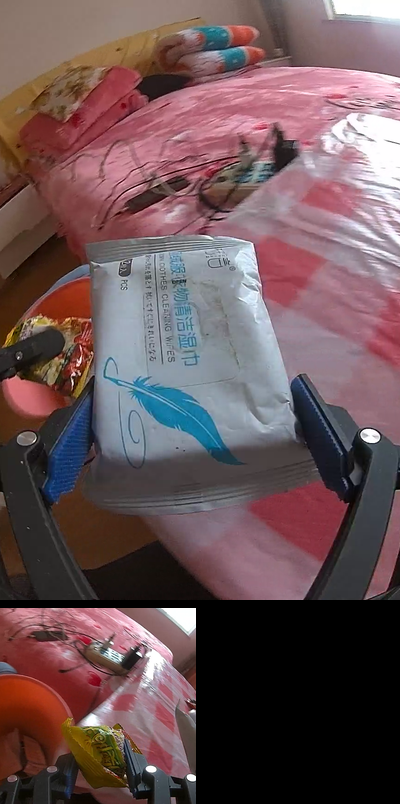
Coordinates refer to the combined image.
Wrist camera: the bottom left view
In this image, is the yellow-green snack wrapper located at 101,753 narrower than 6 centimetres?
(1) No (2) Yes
(2)
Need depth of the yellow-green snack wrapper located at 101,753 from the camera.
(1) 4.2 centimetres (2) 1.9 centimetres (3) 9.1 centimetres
(3)
